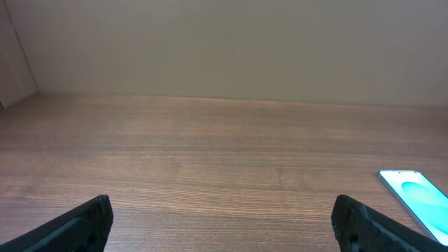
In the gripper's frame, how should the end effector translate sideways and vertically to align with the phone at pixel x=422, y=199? Move 28.6 cm to the right and 16.5 cm down.
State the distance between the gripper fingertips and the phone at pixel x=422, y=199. The gap is 37.4 cm.
